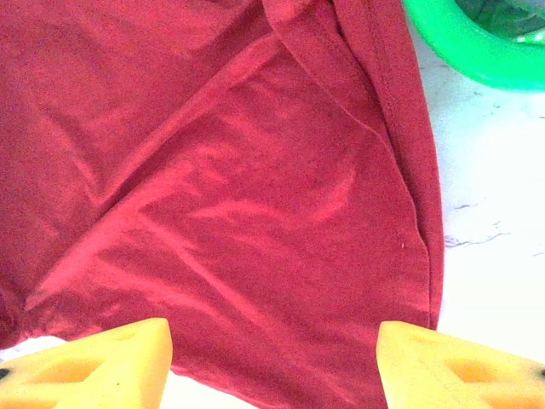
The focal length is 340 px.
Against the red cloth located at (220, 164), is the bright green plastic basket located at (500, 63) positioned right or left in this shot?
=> Right.
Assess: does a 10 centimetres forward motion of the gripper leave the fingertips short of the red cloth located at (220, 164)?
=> Yes.
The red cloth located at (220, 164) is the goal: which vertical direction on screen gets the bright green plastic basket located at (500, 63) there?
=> Down.
